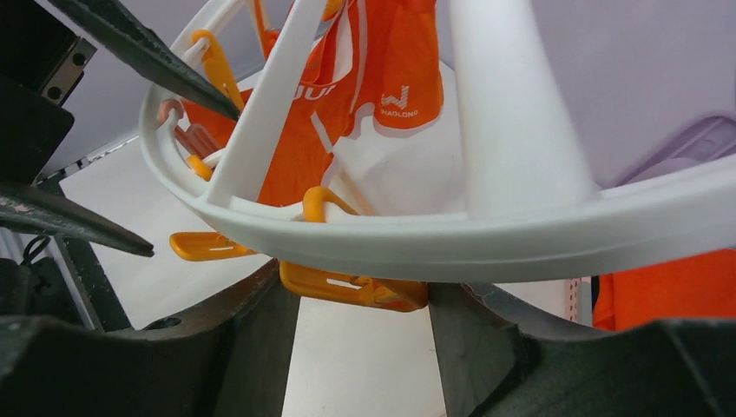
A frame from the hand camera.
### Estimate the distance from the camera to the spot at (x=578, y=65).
526 millimeters

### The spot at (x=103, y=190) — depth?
627 millimeters

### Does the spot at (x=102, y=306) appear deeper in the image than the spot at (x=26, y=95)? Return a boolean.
true

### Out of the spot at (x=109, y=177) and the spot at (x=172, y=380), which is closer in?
the spot at (x=172, y=380)

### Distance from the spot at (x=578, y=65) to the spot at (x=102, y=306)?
766 millimeters

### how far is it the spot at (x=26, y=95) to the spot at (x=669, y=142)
638 millimeters

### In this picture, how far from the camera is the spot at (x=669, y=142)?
489 millimeters

